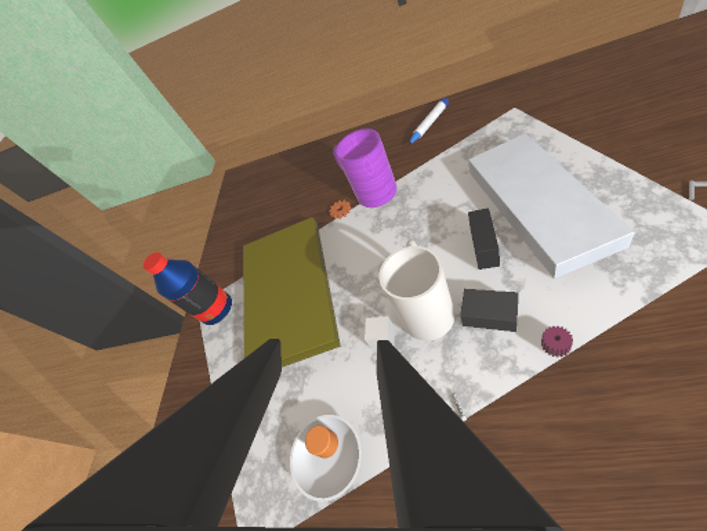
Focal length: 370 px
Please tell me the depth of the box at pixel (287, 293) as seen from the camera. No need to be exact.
Close to 561 mm.
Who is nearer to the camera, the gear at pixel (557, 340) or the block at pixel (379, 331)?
The gear is nearer the lens.
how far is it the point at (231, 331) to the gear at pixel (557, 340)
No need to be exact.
Roughly 460 mm.
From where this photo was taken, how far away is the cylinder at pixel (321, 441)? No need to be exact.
About 408 mm from the camera.
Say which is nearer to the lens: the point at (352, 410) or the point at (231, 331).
Closer: the point at (352, 410)
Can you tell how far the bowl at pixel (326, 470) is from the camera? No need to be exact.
418 mm.
